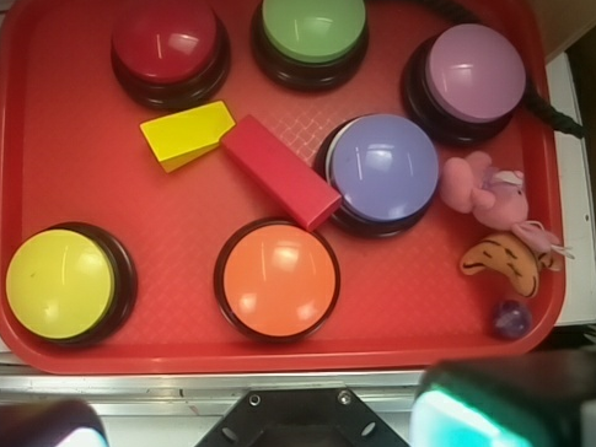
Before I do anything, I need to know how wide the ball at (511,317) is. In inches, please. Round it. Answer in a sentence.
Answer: Side to side, the width of the ball at (511,317) is about 1 in.
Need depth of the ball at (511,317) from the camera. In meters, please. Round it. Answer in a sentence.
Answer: The ball at (511,317) sits 0.28 m from the camera.
